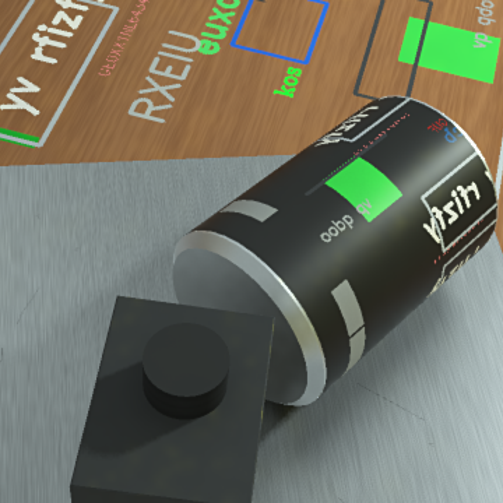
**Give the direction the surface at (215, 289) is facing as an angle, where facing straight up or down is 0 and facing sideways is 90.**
90 degrees.

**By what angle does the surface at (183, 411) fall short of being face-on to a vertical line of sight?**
90 degrees.

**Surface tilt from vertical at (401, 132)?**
84 degrees.

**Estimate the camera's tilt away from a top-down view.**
39 degrees.

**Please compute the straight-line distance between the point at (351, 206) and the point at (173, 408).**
3.9 inches.

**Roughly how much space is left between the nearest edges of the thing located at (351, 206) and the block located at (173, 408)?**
0.2 inches.

